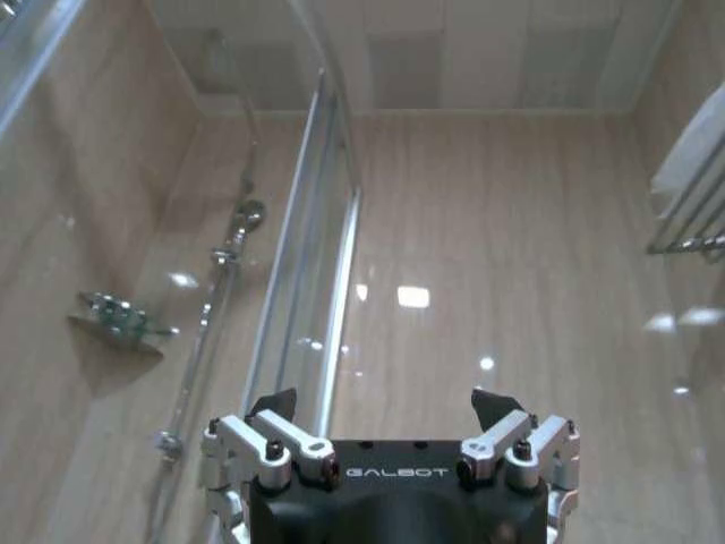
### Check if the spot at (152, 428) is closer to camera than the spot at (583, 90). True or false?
True

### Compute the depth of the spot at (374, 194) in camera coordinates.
Roughly 1.47 m

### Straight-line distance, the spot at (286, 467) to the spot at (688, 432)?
Roughly 1.32 m

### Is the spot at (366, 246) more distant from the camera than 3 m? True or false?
False

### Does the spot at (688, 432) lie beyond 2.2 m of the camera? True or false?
False

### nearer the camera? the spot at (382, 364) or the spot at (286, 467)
The spot at (286, 467)

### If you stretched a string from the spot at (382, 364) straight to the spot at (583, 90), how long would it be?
Roughly 1.14 m

